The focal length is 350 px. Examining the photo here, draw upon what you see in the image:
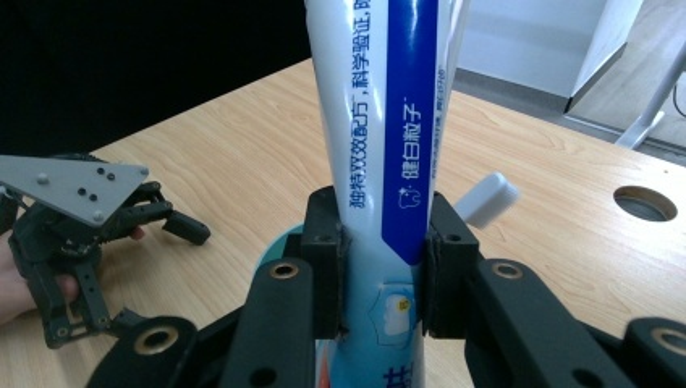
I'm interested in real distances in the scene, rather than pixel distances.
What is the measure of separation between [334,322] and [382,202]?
29mm

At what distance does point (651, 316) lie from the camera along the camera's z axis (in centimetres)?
25.6

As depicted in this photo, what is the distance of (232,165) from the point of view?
0.433 meters

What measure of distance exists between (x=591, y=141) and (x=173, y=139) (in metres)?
0.533

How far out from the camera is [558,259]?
29.7 cm

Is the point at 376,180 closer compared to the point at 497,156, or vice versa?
the point at 376,180

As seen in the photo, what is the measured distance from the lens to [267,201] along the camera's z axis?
0.382 m

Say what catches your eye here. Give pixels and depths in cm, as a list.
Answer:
- toothbrush (484, 199): 15.4 cm
- tube (389, 122): 7.5 cm

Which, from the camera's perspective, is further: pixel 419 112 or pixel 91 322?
pixel 91 322

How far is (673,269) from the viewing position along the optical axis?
0.924 ft

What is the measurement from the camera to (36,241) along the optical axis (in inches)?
9.08

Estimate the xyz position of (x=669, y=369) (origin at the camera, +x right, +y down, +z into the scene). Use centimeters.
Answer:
(4.8, 2.6, 5.1)

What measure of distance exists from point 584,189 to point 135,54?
1269 mm

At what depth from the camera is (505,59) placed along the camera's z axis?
155.3cm

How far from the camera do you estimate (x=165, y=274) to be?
323mm

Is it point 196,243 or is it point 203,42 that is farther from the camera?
point 203,42

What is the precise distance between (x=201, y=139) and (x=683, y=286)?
52.4cm

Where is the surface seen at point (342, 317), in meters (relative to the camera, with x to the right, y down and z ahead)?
(0.000, 0.030, 0.085)
